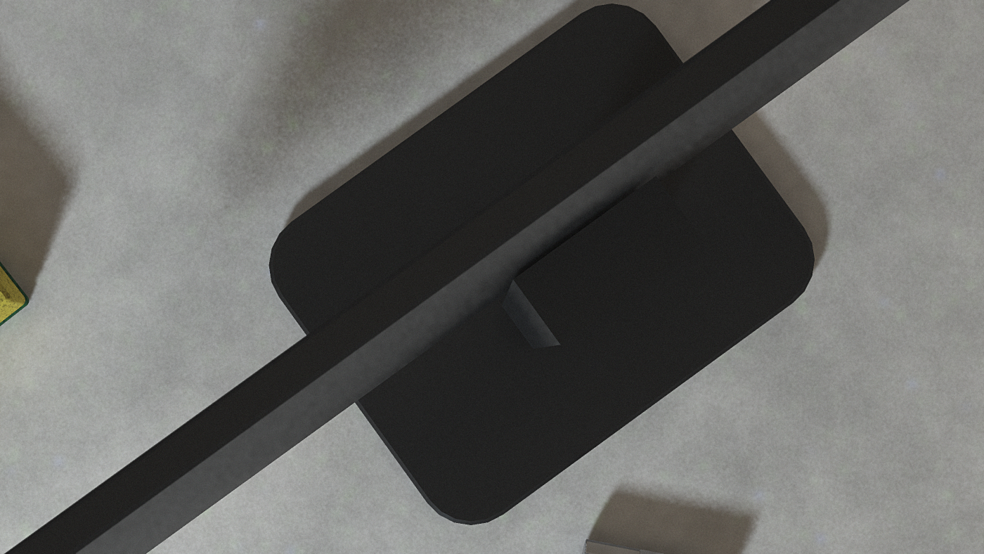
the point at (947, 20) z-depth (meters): 0.813
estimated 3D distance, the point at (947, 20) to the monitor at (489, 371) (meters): 0.277
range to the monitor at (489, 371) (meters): 0.793
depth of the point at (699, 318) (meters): 0.795
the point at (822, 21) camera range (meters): 0.361
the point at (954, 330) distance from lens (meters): 0.806
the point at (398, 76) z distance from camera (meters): 0.810
